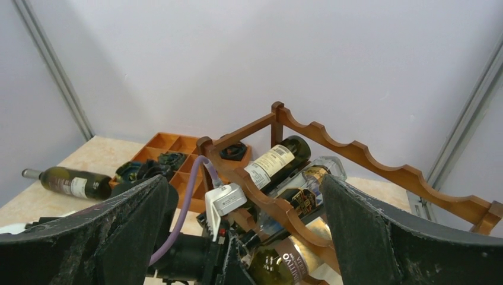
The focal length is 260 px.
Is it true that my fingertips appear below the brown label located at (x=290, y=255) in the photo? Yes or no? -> No
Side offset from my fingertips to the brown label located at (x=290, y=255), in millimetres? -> right 59
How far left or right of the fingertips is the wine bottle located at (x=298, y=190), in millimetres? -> right 91
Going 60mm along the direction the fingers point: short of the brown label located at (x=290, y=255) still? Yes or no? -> No
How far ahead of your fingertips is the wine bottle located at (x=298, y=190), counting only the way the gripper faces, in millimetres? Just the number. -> 164
